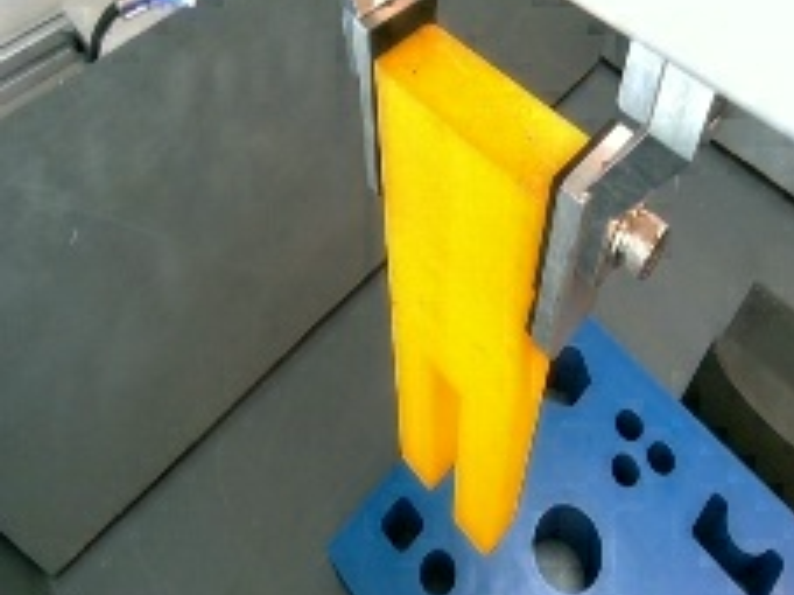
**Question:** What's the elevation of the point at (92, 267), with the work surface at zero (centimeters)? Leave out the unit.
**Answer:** 10.5

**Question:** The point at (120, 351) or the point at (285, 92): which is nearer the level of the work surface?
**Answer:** point at (120, 351)

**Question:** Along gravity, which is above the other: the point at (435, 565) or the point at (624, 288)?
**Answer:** point at (435, 565)

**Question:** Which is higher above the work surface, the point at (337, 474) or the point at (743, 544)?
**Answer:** point at (743, 544)

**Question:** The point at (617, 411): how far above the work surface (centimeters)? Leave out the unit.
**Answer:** 4.9

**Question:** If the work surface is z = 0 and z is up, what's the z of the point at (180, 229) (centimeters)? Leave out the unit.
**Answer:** 8.9

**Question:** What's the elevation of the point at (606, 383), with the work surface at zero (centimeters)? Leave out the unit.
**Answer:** 4.9

